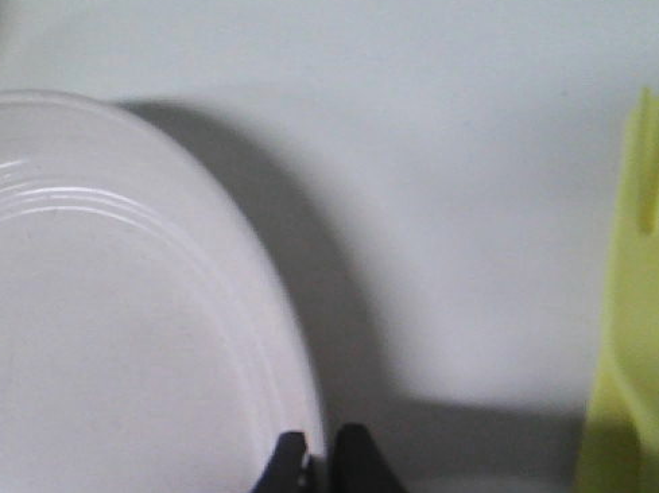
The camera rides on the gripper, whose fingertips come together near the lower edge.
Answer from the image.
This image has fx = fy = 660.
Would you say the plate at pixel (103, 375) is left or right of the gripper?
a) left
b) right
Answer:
a
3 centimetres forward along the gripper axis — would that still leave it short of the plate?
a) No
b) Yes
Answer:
b
